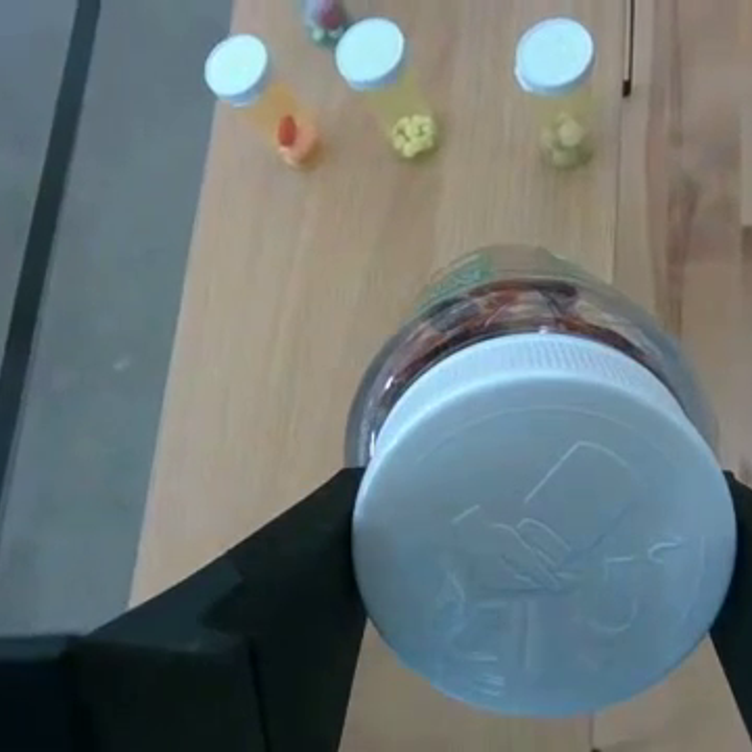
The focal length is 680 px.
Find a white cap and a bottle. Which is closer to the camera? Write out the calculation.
White cap: at (554, 51), depth ≈ 22.8 cm
Bottle: at (239, 69), depth ≈ 25.5 cm
Depths: 22.8 < 25.5
Answer: white cap
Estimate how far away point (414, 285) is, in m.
0.289
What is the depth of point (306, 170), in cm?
31.1
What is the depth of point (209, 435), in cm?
29.4
